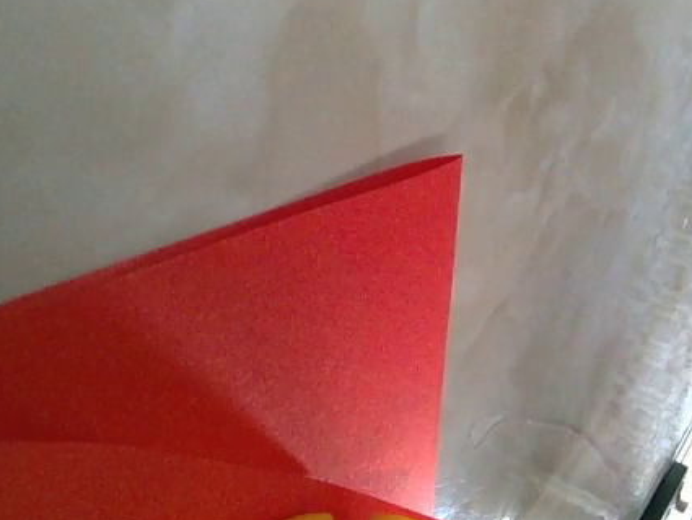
how much behind the spot at pixel (x=315, y=22) is the spot at pixel (x=499, y=304)
[A] 3 cm [B] 6 cm

[B]

how much behind the spot at pixel (x=362, y=22) is the spot at pixel (x=559, y=202)
[A] 4 cm [B] 13 cm [C] 6 cm [D] 9 cm

[C]

how much behind the spot at pixel (x=91, y=476) is the spot at pixel (x=622, y=225)
[A] 57 cm [B] 26 cm [C] 5 cm [D] 12 cm

[D]

how much behind the red paper at (x=241, y=356) is the spot at pixel (x=526, y=49)
[A] 4 cm [B] 15 cm [C] 7 cm

[A]

